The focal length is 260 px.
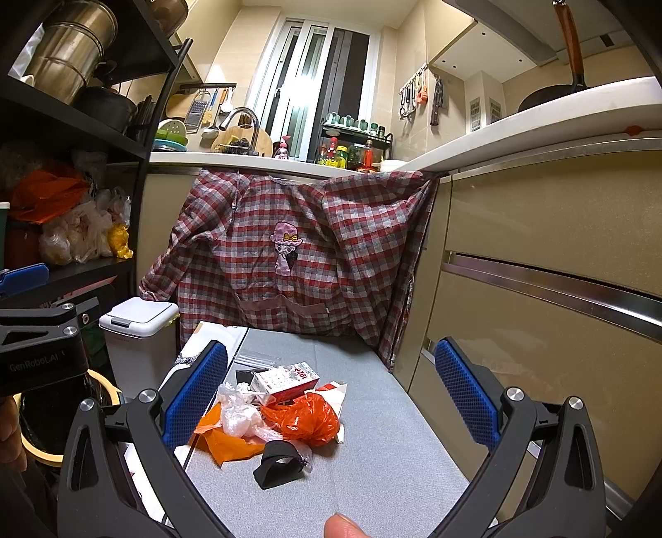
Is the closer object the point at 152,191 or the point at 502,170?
the point at 502,170

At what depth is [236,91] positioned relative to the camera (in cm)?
116.7

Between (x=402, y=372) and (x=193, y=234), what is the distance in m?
0.680

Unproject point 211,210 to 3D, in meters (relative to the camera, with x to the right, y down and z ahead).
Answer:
(-0.355, -0.182, 0.685)

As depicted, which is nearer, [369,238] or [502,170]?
[502,170]

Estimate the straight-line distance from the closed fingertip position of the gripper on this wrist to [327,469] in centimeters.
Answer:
27.8

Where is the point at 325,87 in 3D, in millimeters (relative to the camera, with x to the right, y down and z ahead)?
(-36, -1182, 1329)

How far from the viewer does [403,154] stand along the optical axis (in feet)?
3.736

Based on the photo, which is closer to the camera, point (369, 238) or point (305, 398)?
point (305, 398)

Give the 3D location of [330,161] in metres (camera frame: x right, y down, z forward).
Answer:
(-0.003, -0.537, 1.158)

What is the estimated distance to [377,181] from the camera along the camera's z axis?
573 millimetres

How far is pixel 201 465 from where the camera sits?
0.229 metres

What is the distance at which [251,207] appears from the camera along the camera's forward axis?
74.0 centimetres

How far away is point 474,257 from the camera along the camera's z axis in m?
0.370

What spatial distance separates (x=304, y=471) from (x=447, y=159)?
1.890 ft

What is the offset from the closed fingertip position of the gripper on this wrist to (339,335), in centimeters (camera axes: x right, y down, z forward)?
(2.4, 16.5, 65.4)

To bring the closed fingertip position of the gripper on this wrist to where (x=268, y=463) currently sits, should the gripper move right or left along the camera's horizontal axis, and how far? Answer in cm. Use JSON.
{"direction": "left", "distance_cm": 7.6}

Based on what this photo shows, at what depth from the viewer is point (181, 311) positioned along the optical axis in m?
0.701

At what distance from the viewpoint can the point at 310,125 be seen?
135.5 cm

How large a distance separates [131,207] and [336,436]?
2.852ft

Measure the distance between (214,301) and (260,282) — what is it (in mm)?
182

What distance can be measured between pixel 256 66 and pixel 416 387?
72.22 inches

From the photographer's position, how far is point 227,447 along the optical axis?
0.857 ft

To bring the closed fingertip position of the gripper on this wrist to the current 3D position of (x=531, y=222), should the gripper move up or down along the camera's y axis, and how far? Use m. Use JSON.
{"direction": "up", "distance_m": 0.101}

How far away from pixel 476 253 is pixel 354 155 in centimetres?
106.7

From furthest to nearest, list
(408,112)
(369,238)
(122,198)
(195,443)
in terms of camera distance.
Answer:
(408,112)
(122,198)
(369,238)
(195,443)

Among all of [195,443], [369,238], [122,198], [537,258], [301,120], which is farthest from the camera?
[301,120]
